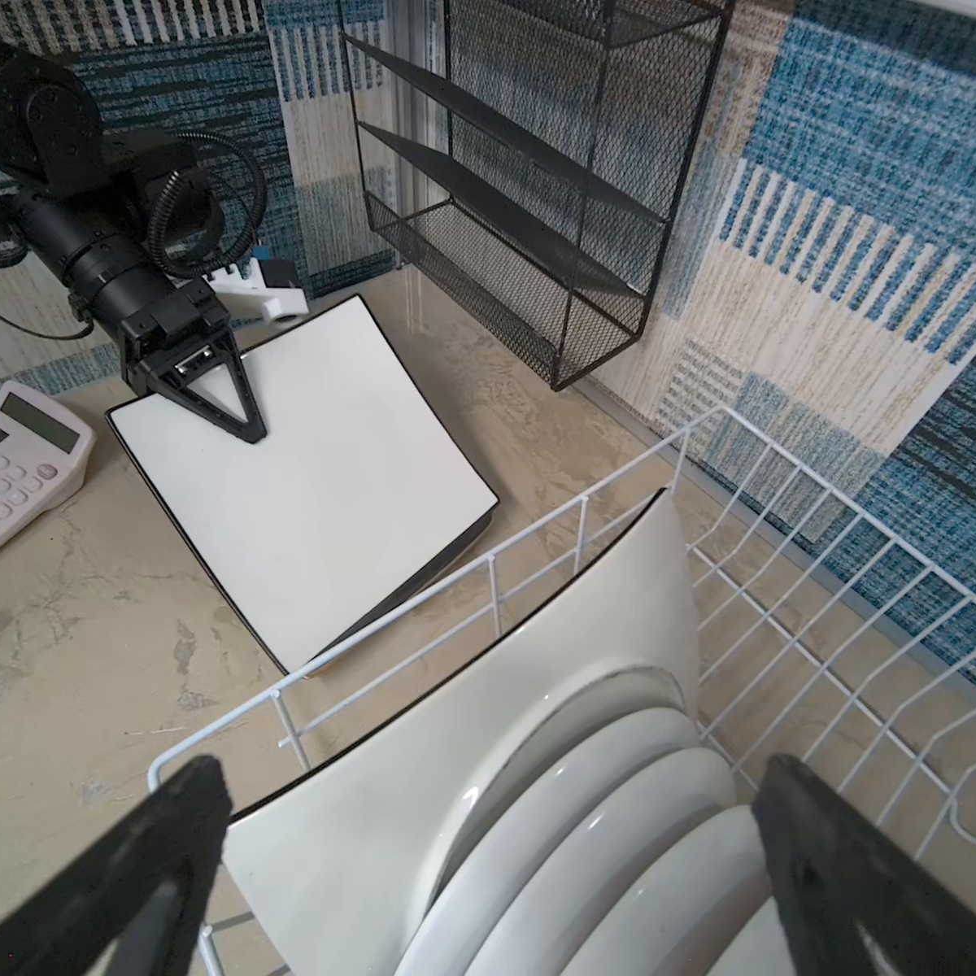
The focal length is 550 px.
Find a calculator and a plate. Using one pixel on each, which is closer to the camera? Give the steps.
Calculator: pixel (11, 465), depth ≈ 47.0 cm
Plate: pixel (684, 787), depth ≈ 22.3 cm
Comparison: 22.3 < 47.0
Closer: plate
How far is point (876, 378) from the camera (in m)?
0.432
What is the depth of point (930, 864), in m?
0.362
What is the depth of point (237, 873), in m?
0.162
